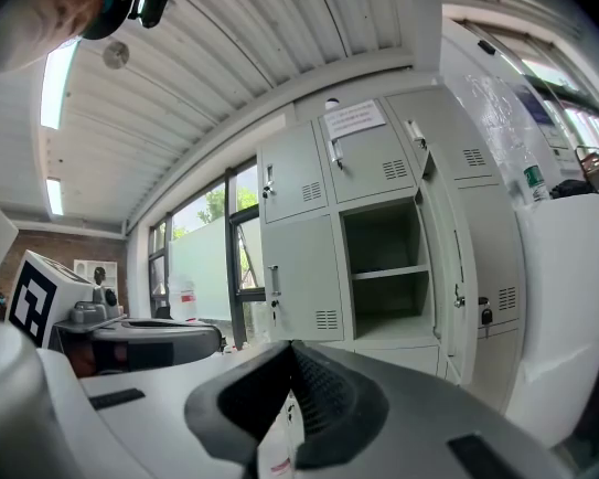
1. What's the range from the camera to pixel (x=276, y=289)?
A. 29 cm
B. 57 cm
B.
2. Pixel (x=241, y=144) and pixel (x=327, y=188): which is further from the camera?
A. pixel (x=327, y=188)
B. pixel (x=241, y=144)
B.
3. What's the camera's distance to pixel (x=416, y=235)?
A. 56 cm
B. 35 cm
A.
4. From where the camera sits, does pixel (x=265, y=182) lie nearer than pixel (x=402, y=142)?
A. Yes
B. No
B.
